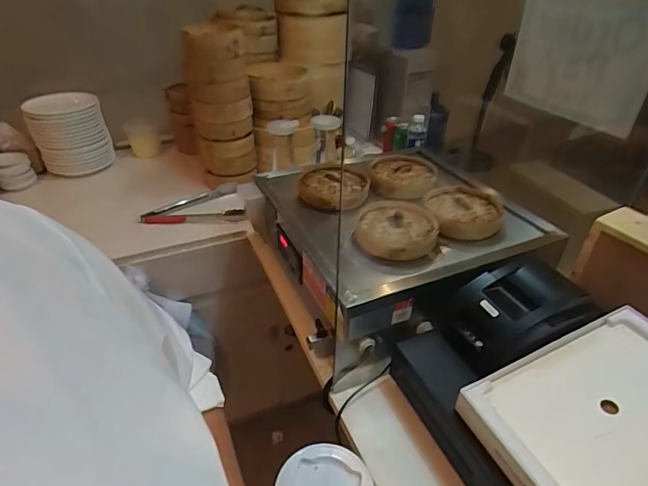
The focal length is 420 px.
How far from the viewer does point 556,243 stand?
2.584 ft

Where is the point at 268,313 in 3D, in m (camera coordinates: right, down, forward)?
(-0.162, 0.207, 1.228)

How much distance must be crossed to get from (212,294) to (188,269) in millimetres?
108

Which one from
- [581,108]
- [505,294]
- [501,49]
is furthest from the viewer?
[501,49]

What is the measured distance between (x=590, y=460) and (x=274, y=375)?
1.05 meters

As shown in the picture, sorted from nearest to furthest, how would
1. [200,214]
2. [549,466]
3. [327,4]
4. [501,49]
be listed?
[549,466] → [200,214] → [327,4] → [501,49]

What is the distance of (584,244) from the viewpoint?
0.73 m

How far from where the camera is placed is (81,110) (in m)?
1.21

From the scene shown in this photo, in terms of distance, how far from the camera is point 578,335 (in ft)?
1.93

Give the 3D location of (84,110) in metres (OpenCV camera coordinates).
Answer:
(-0.697, -0.386, 1.219)

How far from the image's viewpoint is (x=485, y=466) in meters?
0.52

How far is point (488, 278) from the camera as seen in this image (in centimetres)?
63.8

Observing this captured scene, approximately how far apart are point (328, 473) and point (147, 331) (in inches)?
16.89

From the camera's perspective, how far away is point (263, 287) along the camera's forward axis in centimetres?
114.2

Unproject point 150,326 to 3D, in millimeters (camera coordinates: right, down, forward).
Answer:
(-115, 55, 276)

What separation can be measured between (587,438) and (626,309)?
21.3cm

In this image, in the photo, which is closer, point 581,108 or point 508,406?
point 508,406

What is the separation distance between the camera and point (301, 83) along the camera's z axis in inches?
45.50

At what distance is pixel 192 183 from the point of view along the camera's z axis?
1241 mm

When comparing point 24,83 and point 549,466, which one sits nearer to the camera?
point 549,466

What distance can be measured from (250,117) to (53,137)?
59.0cm

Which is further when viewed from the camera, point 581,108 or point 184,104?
point 184,104

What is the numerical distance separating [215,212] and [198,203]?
10.1 cm
